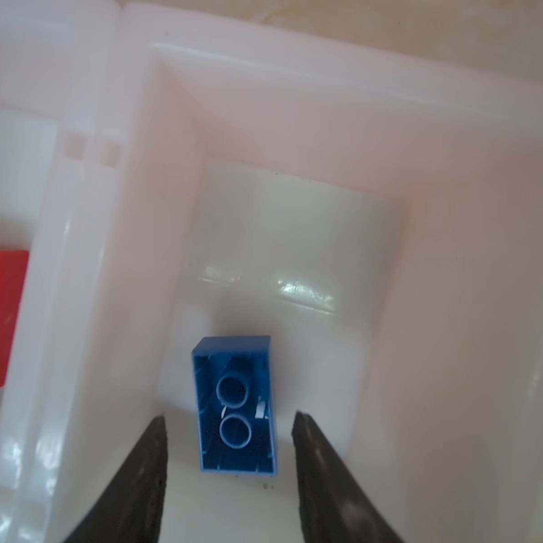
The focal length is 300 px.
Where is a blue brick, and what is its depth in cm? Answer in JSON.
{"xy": [230, 360], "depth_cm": 12.7}
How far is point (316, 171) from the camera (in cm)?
13.2
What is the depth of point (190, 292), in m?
0.151
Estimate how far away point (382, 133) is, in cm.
8.3
